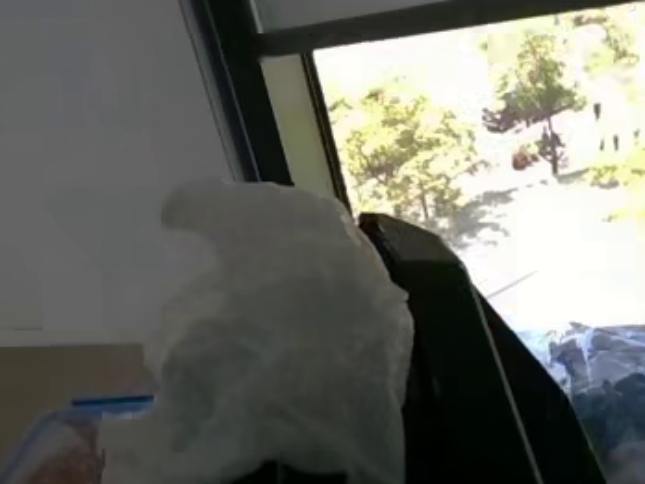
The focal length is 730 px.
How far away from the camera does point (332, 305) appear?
2.85 inches

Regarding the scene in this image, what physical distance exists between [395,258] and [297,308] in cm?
1.5

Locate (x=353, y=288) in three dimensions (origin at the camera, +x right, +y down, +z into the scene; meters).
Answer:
(0.003, 0.004, 0.073)

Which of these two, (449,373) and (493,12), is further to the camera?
(493,12)

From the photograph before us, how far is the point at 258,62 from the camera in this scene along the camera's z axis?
0.93 m

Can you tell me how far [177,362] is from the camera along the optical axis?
2.88 inches

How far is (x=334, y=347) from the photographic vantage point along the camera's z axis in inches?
2.75

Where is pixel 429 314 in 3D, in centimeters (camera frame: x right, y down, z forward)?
(1.0, 0.7, 7.3)

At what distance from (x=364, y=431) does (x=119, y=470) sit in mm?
26

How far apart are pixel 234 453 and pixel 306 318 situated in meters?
0.01

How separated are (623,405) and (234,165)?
553 millimetres

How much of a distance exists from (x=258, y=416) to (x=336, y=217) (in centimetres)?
2.5

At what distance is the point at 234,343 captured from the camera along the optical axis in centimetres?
7.2

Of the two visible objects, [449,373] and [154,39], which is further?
[154,39]

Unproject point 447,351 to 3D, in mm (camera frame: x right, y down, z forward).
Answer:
(11, 10, 70)

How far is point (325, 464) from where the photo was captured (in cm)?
6.5

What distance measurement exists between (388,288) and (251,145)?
3.029 feet

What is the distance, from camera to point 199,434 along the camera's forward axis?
6.8 cm

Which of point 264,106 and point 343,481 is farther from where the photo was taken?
point 264,106

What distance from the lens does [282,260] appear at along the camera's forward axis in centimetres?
7.8

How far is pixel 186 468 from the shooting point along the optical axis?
0.07 metres
